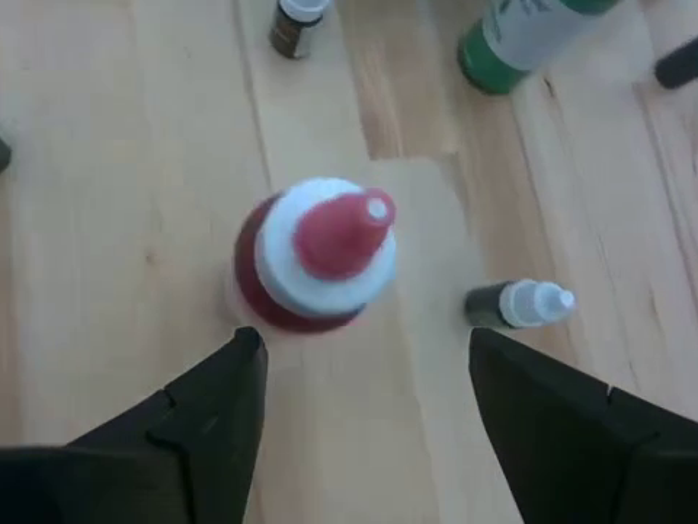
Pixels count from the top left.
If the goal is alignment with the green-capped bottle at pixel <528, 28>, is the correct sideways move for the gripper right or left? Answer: Right.
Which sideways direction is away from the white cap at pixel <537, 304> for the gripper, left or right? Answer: Left.
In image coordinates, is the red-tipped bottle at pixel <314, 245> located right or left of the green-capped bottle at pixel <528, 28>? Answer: Left.
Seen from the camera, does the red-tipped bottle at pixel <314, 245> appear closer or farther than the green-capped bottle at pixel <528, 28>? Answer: Closer.
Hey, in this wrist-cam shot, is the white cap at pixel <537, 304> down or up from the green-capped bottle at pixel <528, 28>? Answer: Down.
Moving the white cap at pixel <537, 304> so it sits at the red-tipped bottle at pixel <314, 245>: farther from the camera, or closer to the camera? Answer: Closer.
